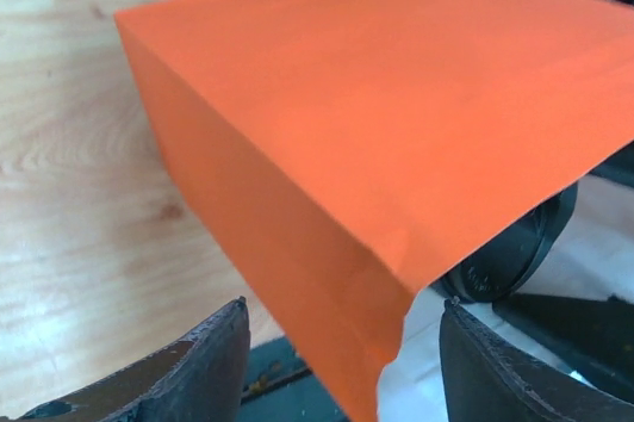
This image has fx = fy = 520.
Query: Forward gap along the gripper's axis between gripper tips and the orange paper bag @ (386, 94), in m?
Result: ~0.084 meters.
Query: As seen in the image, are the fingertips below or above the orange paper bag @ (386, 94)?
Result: Below.
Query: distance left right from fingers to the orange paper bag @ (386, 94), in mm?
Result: Right: 15 millimeters.
